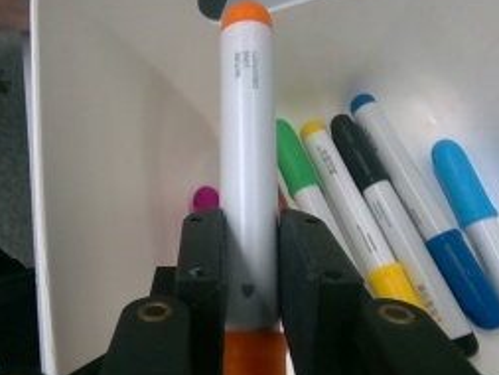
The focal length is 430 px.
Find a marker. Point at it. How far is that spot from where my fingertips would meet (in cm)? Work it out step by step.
Where the fingertips would meet: at (240, 236), depth: about 11.2 cm
Marker: at (470, 285), depth: about 19.6 cm
Ahead = object depth - fingertip depth = 19.6 - 11.2 = 8.4 cm
Right of the fingertips: about 11.3 cm
Down from the fingertips: about 2.8 cm
Total distance = sqrt(ahead^2 + right^2 + down^2) = sqrt(8.4^2 + 11.3^2 + 2.8^2) = 14.4 cm
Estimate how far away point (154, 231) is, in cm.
17.8
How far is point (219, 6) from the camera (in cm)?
18.7
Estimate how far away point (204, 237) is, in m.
0.090
